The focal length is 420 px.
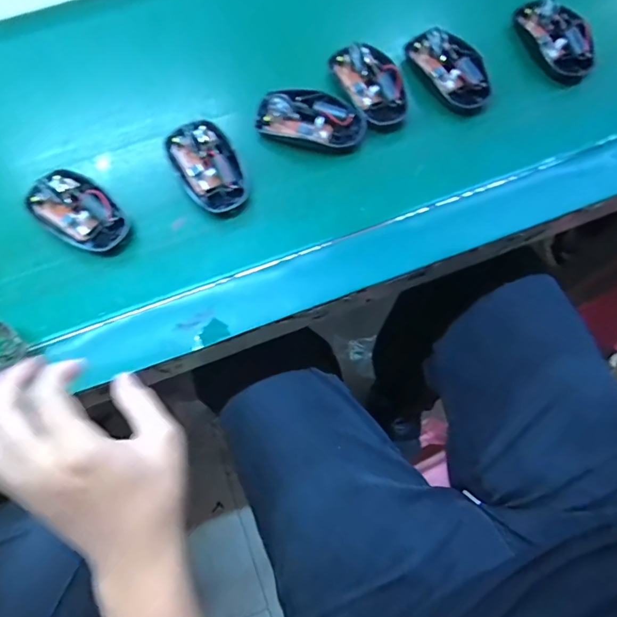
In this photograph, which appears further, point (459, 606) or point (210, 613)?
point (210, 613)

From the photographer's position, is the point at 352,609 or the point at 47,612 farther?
the point at 47,612

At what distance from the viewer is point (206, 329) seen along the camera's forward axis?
35.8 cm

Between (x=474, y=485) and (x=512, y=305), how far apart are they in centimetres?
20.4

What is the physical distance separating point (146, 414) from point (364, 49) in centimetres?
40.0

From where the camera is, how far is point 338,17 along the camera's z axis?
102.6 cm

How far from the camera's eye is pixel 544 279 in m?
0.482

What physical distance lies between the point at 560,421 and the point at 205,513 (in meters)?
0.826

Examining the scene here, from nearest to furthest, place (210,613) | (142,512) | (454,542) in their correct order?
(142,512), (454,542), (210,613)

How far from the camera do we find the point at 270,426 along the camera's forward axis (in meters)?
0.446

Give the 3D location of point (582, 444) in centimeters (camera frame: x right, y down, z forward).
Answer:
(26.0, 13.0, 40.6)

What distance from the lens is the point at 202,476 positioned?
0.997m

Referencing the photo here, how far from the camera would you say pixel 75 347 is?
34.8 centimetres

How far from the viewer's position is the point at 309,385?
0.458m

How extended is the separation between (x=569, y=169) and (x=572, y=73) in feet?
0.393

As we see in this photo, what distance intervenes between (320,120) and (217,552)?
3.031 ft

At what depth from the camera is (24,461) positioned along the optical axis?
0.245m

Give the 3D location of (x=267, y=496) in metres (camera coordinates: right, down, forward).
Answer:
(-0.044, 0.199, 0.438)

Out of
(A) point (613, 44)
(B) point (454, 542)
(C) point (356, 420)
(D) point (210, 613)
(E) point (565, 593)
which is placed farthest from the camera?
(D) point (210, 613)

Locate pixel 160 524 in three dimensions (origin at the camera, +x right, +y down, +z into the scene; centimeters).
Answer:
(-9.7, 14.1, 26.7)

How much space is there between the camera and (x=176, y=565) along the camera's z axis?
26.6 cm

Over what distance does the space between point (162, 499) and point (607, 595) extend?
0.358 m
